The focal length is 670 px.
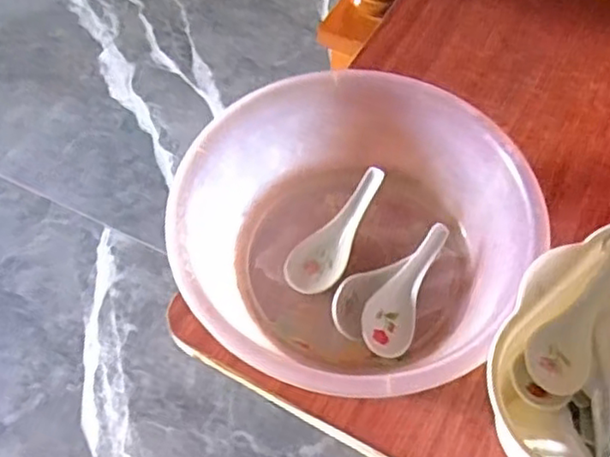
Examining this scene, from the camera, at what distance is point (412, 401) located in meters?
0.515

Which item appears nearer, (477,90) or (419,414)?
(419,414)

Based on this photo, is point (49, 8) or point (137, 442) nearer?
point (137, 442)

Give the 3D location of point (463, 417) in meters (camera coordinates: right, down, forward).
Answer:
(0.121, 0.145, 0.508)

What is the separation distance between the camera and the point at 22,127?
1332mm

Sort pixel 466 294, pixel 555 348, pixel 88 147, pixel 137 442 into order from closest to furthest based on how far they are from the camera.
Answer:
pixel 555 348 < pixel 466 294 < pixel 137 442 < pixel 88 147

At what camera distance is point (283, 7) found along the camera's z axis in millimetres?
1481

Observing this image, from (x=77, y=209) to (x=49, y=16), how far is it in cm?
54.7

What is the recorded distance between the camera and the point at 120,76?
1.386 metres

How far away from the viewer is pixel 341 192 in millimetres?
613

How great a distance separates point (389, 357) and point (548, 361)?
11.9 cm

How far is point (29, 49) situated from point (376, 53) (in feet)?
3.241

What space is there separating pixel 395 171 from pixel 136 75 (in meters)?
0.910

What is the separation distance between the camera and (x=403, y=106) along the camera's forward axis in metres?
0.589

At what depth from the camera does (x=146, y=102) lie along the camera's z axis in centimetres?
134.4

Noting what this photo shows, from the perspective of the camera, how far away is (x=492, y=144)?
1.789 ft

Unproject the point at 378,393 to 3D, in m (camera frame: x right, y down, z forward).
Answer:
(0.048, 0.108, 0.438)

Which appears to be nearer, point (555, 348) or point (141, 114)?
point (555, 348)

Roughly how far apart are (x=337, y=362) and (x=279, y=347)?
0.160 ft

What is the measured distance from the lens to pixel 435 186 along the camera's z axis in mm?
604

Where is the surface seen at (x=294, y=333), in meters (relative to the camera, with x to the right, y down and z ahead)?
(-0.009, 0.086, 0.551)

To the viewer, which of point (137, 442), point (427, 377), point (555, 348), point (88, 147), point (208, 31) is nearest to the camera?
point (427, 377)

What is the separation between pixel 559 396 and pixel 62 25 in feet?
4.440
